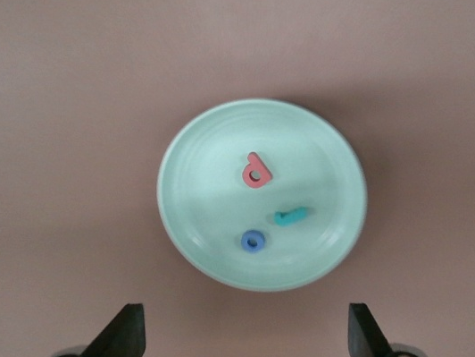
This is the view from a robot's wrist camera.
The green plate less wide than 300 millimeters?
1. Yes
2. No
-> 1
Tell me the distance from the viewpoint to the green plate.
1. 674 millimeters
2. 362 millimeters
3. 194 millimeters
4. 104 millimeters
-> 2
